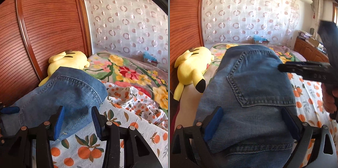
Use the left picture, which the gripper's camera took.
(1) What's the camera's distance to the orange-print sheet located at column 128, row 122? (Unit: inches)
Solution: 5 inches
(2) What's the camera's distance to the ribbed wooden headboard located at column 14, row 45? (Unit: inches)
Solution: 15 inches
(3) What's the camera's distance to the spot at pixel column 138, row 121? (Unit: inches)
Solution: 5 inches
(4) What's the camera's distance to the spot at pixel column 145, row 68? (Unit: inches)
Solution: 29 inches
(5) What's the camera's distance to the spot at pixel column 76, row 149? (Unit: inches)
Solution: 4 inches
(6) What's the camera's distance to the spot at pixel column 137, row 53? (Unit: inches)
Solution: 51 inches
